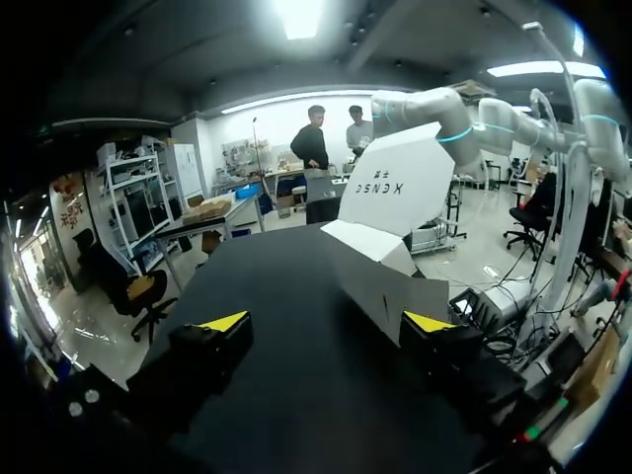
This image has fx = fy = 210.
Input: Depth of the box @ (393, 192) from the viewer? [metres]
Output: 0.256 metres
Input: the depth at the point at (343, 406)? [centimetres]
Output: 23.5 centimetres
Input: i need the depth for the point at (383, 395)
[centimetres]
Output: 24.0 centimetres
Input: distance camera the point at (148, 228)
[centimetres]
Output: 220.8 centimetres
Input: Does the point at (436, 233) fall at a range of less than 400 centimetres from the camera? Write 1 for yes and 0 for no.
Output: 1
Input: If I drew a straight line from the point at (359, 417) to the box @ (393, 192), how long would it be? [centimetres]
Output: 31.6 centimetres
